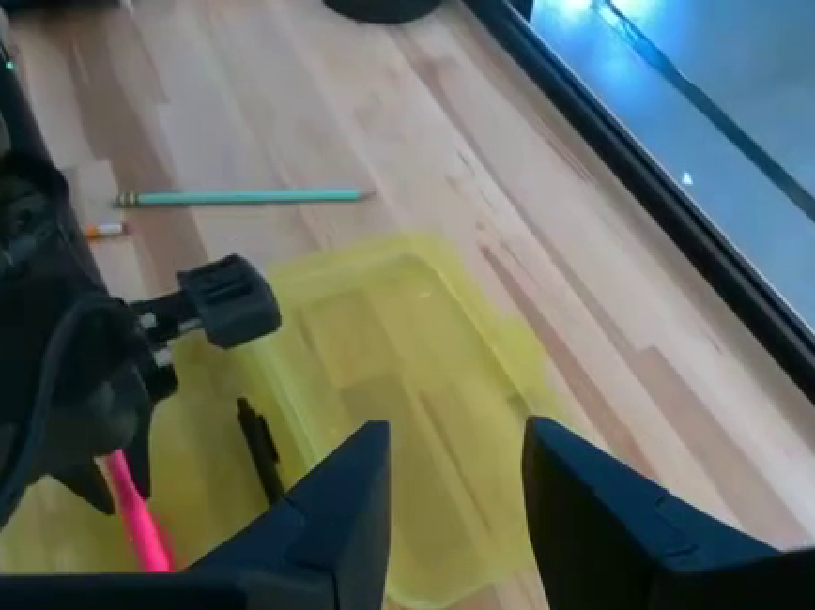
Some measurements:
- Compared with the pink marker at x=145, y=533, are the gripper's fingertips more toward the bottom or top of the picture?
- Top
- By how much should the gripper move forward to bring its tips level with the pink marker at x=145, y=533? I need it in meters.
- 0.144m
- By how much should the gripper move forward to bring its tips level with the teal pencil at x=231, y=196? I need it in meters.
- 0.347m
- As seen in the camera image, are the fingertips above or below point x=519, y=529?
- Above
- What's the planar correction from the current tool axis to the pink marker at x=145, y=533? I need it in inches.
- Left: 5.2in; down: 5.4in
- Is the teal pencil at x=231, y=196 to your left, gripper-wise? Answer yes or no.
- Yes
